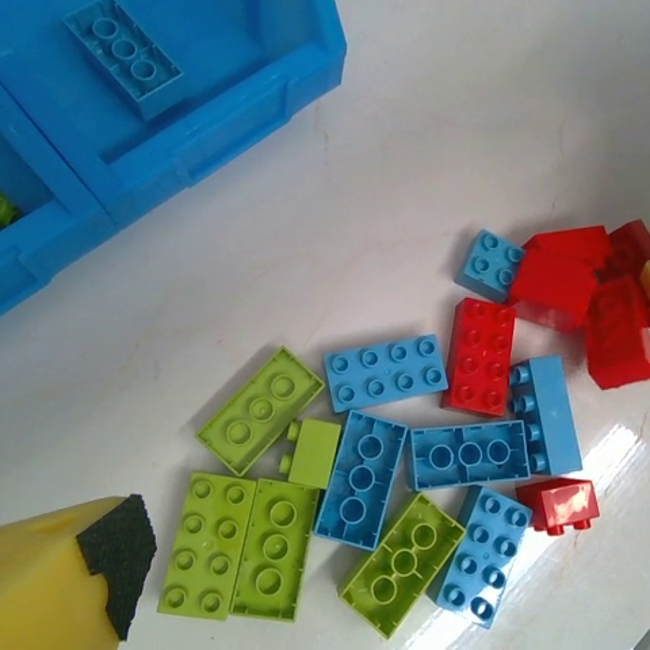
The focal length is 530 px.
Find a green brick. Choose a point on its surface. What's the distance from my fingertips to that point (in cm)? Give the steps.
Where the fingertips would meet: pixel (410, 522), depth ≈ 9.4 cm
Green brick: pixel (255, 419), depth ≈ 27.4 cm
Forward = object depth − fingertip depth = 27.4 − 9.4 = 18.0 cm
Right of the fingertips ≈ -7.7 cm
Down from the fingertips ≈ 1.4 cm
Straight-line distance = √(forward² + right² + down²) = √(18.0² + (-7.7)² + 1.4²) = 19.6 cm
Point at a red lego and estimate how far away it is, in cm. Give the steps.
Pixel: (484, 331)
Opposite edges: (472, 412), (489, 303)
Span in pixels = √((489 − 472)² + (412 − 303)²) = 110 px
Actual span ≈ 6.3 cm
Depth = focal length × actual span ÷ span in pixels = 530 × 6.3 ÷ 110 = 30.4 cm
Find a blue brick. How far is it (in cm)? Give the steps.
Pixel: (393, 371)
Opposite edges: (329, 383), (442, 360)
Span in pixels = √((442 − 329)² + (383 − 360)²) = 115 px
Actual span ≈ 6.3 cm
Depth = focal length × actual span ÷ span in pixels = 530 × 6.3 ÷ 115 = 29.0 cm
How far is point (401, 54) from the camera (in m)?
0.36
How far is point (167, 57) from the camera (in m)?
0.30
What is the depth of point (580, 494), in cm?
28.0
